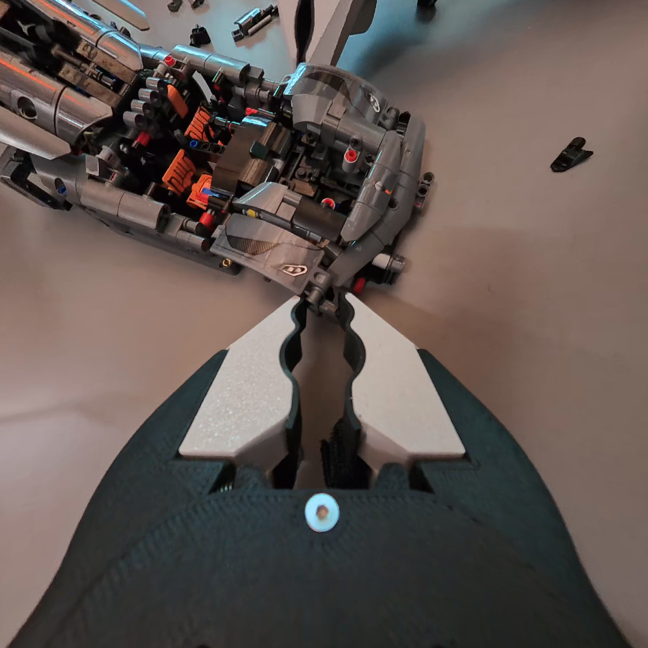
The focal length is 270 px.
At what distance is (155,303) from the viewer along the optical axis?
17.9 centimetres

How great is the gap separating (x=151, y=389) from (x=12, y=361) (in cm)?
10.5

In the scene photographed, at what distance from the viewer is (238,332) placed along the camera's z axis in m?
0.168

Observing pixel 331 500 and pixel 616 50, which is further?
pixel 616 50

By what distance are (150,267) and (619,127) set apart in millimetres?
318

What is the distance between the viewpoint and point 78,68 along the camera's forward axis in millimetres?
139

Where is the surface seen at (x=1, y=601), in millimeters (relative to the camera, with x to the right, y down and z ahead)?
(-173, 148, 146)

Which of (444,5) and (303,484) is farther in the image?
(444,5)

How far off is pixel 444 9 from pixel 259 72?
0.560ft

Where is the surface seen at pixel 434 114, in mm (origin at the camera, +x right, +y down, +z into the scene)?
(78, -147, 190)

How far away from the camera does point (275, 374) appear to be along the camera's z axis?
84 mm

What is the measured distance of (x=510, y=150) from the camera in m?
0.177

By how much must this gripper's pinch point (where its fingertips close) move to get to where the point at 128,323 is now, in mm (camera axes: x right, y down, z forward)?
(-128, 15, 26)

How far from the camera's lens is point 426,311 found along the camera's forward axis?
0.159 meters

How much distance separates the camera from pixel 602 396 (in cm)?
13.8

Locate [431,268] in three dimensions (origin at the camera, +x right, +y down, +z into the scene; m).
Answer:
(0.065, -0.034, 0.164)

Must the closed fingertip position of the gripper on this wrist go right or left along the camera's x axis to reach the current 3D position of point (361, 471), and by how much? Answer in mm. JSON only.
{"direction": "right", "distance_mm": 19}

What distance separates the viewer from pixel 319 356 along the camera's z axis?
0.523 feet

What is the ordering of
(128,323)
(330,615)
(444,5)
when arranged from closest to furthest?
(330,615) → (128,323) → (444,5)

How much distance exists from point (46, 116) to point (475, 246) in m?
0.238

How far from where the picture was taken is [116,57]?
0.146 m

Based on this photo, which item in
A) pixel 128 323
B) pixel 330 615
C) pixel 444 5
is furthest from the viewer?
pixel 444 5

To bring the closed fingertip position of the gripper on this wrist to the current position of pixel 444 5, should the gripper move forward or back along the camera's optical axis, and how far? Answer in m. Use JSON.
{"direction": "forward", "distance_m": 0.062}

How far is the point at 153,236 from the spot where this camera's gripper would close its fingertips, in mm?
113
